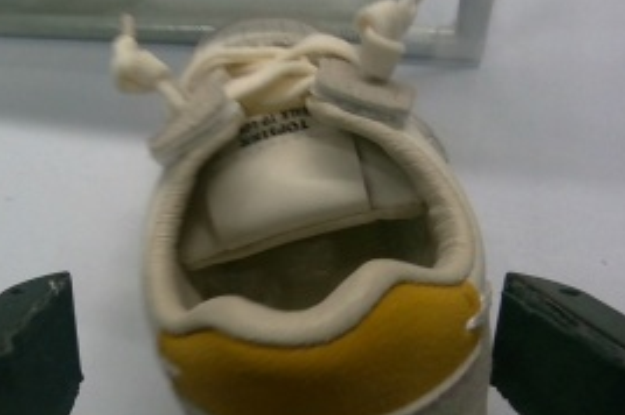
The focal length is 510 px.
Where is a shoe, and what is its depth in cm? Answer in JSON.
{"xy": [285, 89], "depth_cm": 10.5}
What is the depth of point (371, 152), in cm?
10.0
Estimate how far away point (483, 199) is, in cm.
15.6
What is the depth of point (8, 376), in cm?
7.0
